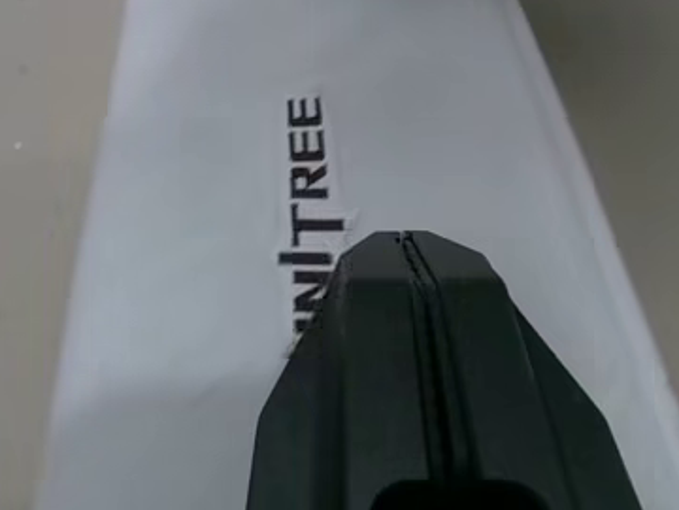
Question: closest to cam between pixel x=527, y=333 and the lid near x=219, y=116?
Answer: Pixel x=527, y=333

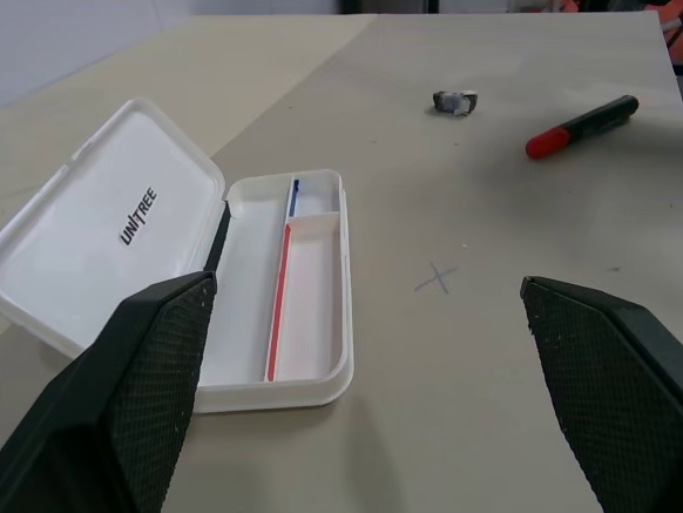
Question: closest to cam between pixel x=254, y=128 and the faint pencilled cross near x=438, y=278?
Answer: The faint pencilled cross near x=438, y=278

